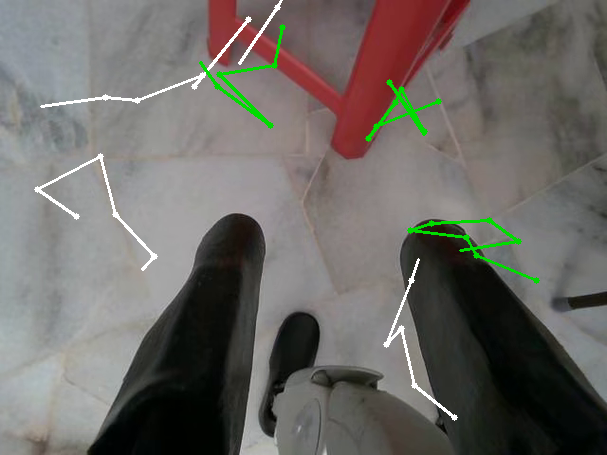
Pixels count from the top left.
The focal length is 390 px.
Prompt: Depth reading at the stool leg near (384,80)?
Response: ~45.3 cm

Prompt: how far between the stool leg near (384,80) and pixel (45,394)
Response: ~66.8 cm

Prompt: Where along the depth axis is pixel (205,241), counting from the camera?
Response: ~9.3 cm

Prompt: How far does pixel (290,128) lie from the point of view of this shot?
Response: ~67.3 cm

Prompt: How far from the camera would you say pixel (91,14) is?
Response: ~66.1 cm

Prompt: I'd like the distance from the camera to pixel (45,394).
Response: ~58.8 cm

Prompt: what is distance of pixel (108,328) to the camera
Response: ~60.7 cm

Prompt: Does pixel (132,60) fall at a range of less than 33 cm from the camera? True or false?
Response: false

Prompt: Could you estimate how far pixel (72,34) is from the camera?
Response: ~65.3 cm

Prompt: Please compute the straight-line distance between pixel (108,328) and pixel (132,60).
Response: ~45.2 cm

